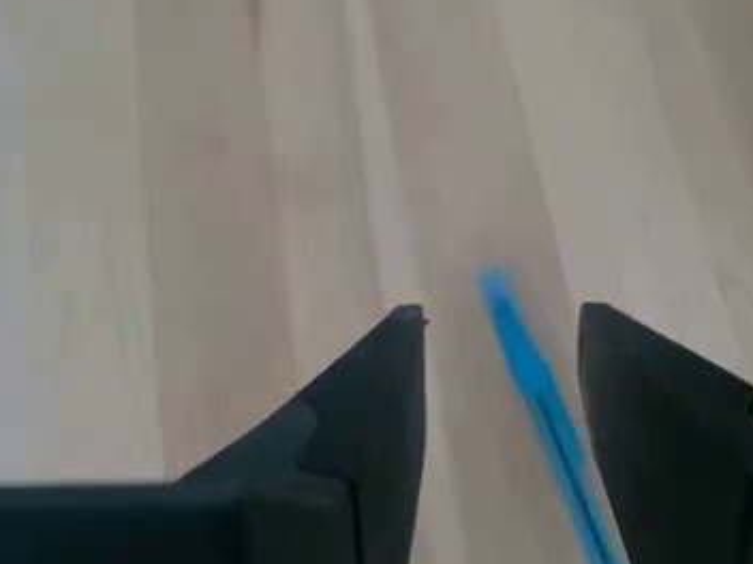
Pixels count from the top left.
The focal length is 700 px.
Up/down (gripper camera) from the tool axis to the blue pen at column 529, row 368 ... Down
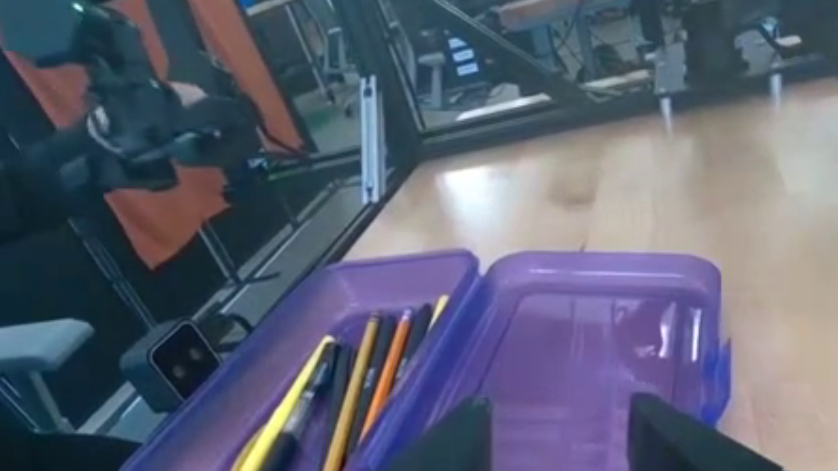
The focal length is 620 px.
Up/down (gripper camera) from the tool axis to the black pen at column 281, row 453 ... Down
